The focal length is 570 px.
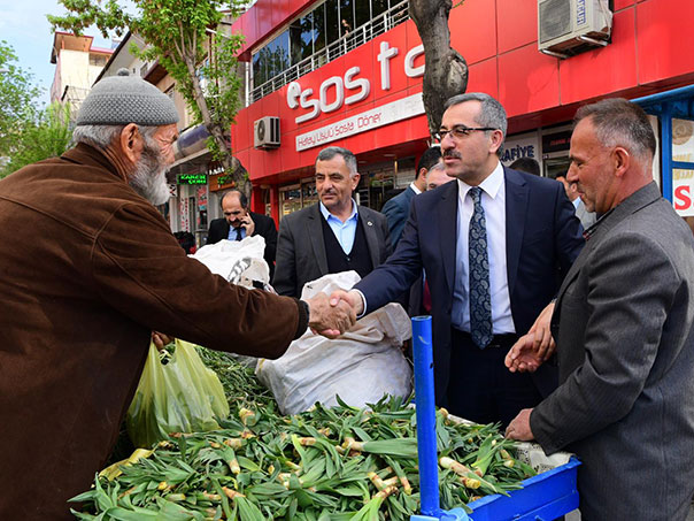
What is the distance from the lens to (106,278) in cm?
165

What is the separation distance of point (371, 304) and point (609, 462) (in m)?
1.20

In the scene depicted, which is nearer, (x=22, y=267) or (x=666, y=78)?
(x=22, y=267)

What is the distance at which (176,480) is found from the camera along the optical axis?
1561 millimetres

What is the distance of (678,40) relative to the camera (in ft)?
24.8

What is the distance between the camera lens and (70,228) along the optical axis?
1660mm

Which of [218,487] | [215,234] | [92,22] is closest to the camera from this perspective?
[218,487]

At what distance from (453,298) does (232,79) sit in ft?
50.8

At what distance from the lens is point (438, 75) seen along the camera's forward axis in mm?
6630

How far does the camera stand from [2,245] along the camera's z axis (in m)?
1.68

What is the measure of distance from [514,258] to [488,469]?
4.30ft

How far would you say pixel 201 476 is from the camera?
1582 millimetres

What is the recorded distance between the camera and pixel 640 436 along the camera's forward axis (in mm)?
1659

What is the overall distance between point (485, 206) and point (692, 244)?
3.80 feet

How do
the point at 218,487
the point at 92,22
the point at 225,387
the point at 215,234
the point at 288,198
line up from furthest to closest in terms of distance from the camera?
the point at 288,198, the point at 92,22, the point at 215,234, the point at 225,387, the point at 218,487

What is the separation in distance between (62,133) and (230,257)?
42.2 metres

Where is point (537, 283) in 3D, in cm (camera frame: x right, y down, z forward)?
(91, 11, 271)

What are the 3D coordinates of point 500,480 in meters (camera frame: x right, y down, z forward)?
(0.43, 0.61, 1.58)

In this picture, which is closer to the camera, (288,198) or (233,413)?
(233,413)

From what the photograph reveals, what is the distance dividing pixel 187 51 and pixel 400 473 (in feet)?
52.8

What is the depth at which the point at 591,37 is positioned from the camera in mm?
8472

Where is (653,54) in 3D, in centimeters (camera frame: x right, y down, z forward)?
(427, -287, 787)

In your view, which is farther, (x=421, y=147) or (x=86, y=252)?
(x=421, y=147)
